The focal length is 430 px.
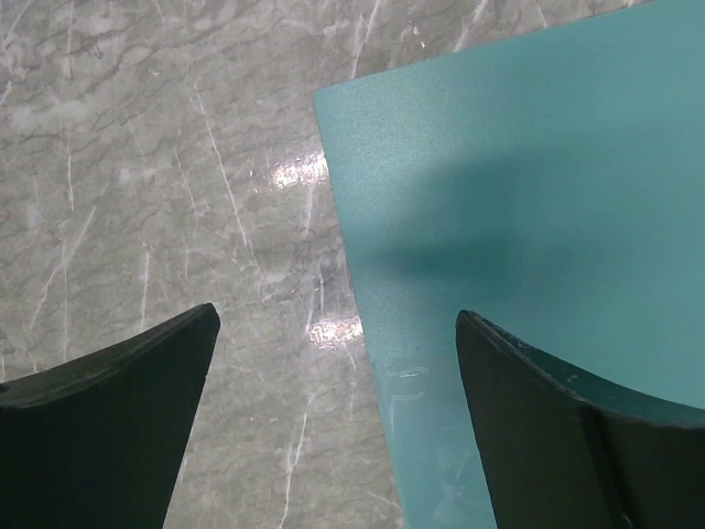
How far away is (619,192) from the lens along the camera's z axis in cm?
20.5

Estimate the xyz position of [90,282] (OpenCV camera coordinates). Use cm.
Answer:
(-15.6, 0.9, 25.6)

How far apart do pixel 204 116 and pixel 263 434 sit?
0.186m

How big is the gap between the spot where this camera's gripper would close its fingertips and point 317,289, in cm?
8.8

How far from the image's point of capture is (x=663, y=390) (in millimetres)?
220

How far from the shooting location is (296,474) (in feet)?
0.860

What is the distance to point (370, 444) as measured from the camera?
25.1cm

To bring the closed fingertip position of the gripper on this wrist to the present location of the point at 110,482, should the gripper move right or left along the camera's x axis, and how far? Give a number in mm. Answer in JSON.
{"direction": "left", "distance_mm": 43}

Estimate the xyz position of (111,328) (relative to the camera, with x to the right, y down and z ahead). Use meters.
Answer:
(-0.145, 0.037, 0.260)

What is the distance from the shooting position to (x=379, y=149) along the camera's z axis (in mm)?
217

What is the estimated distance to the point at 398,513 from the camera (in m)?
0.257

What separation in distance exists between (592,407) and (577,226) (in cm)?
16.6

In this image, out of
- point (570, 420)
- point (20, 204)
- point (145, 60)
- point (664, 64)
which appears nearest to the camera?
point (570, 420)

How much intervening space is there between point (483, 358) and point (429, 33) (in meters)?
0.160

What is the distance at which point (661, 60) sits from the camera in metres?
0.191

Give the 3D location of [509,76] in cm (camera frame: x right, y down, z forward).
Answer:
(7.5, -9.0, 20.2)

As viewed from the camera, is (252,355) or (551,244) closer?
(551,244)

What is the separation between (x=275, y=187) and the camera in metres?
0.228

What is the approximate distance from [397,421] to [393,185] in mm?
132

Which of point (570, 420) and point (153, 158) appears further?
point (153, 158)

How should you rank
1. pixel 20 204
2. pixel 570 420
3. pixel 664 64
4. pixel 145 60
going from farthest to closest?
pixel 20 204 → pixel 145 60 → pixel 664 64 → pixel 570 420

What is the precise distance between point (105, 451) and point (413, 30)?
206 millimetres

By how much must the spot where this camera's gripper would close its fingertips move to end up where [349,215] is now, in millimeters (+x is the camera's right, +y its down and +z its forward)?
(5, -45, 76)

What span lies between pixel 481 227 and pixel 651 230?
0.080 meters

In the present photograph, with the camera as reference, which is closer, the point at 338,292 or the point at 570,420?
the point at 570,420

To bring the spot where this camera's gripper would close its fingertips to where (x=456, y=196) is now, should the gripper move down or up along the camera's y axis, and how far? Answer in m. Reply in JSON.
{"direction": "up", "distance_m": 0.053}

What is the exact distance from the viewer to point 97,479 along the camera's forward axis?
8.2cm
